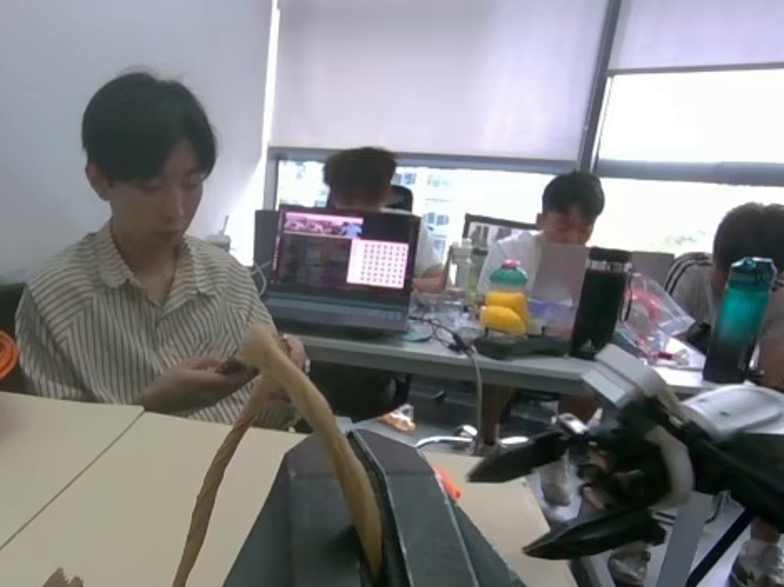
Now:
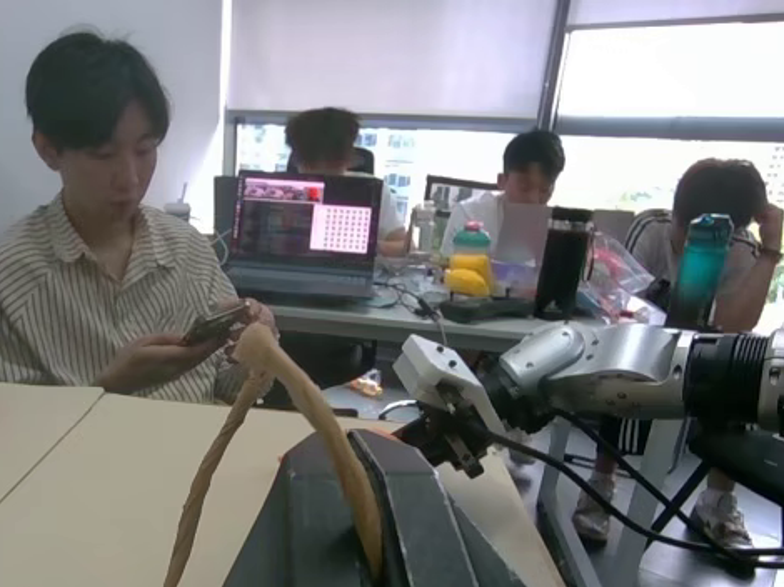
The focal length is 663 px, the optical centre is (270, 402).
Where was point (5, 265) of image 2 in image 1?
[54, 288]
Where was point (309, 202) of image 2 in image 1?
[347, 237]
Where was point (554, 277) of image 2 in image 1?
[591, 317]
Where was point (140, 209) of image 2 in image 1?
[184, 239]
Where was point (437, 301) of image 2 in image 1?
[472, 336]
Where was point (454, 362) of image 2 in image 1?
moved
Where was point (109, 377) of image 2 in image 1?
[148, 397]
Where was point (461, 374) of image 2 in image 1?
moved
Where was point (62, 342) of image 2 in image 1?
[103, 364]
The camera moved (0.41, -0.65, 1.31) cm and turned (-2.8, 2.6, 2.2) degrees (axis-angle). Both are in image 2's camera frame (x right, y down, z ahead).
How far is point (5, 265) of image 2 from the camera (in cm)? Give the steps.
Same point in image 1: (54, 288)
Lens distortion: small
Without the rotation = (54, 288) rotated by (2.8, -2.6, -2.2) degrees = (13, 261)
Shift in x = 13 - 5 = 8 px, too small to triangulate
Depth by eye ≈ 87.6 cm
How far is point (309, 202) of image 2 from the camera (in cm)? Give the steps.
Same point in image 1: (347, 237)
Lens distortion: small
Without the rotation = (347, 237) rotated by (2.8, -2.6, -2.2) degrees = (310, 201)
Shift in x = 310 - 309 = 1 px, too small to triangulate
Depth by eye ≈ 135.8 cm
